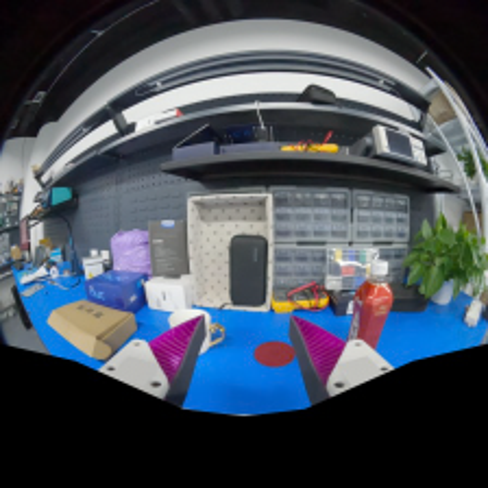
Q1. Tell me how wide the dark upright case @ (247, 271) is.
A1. 10.9 centimetres.

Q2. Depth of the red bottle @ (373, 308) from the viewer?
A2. 21.3 centimetres.

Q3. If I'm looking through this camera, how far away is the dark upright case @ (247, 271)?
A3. 55.0 centimetres.

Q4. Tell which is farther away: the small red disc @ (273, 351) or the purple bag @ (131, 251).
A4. The purple bag.

